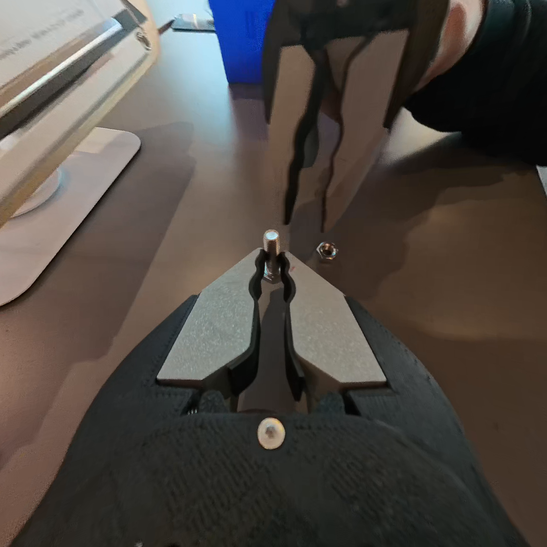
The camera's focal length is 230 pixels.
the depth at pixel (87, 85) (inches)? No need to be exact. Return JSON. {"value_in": 6}
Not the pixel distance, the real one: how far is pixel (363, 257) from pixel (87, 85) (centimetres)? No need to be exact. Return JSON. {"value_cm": 23}
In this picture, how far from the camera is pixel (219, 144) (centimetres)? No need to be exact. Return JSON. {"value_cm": 27}
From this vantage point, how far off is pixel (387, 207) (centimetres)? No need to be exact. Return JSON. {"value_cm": 23}
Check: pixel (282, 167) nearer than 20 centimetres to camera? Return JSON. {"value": true}
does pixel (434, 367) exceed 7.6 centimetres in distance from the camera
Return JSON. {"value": true}
